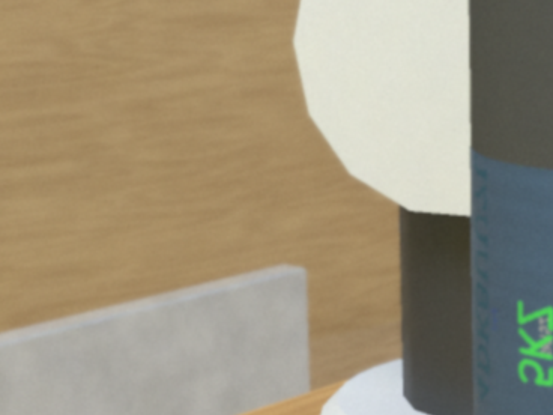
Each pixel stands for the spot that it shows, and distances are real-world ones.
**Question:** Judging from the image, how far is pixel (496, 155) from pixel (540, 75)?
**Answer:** 0.6 inches

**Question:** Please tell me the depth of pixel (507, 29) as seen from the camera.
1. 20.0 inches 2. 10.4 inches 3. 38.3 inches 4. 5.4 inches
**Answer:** 2

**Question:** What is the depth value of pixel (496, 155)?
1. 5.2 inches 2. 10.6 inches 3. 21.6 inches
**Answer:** 2

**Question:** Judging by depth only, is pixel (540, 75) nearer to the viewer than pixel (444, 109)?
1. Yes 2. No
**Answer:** 1

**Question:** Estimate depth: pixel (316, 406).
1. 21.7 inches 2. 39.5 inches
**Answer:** 1

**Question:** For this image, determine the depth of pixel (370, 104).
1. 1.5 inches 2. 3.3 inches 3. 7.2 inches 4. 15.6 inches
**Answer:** 4

